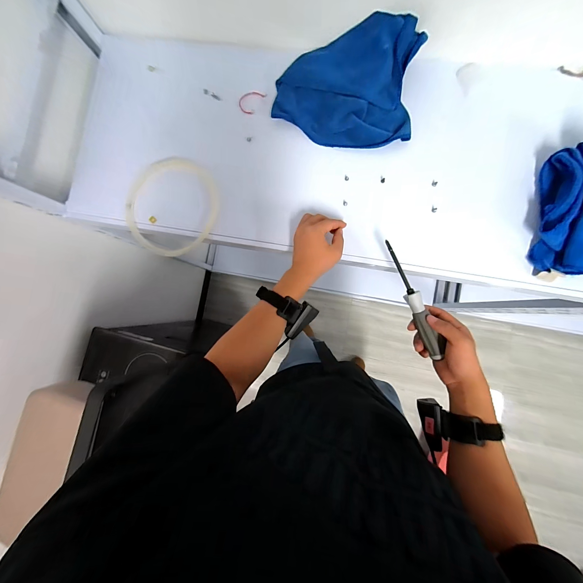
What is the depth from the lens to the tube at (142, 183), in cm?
50.5
